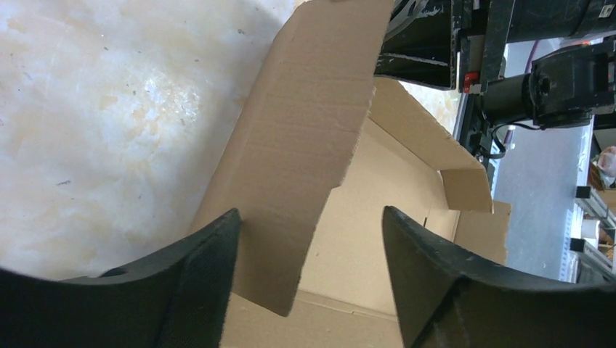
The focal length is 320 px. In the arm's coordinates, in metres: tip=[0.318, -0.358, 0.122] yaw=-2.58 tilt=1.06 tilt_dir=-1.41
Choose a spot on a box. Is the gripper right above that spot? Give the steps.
Box: at (322, 163)
Spot straight below the gripper: (313, 214)
Offset right in the image ≈ 0.002 m
Offset up in the image ≈ 0.024 m
Image right, in the arm's axes = (cos(yaw), sin(yaw)) = (cos(-2.58), sin(-2.58)) = (-0.846, -0.533)
Image up, in the arm's axes = (-sin(yaw), cos(yaw)) = (0.533, -0.846)
Move = offset right × image right + offset up × image up = 0.002 × (-0.846, -0.533) + 0.024 × (0.533, -0.846) = (0.011, -0.021) m
Target = tip + move = (0.318, -0.358) + (0.011, -0.021) = (0.329, -0.379) m
Length of the move = √(0.011² + (-0.021)²) = 0.024 m
Lined up (within 0.02 m)? 0.024 ≥ 0.02, so no
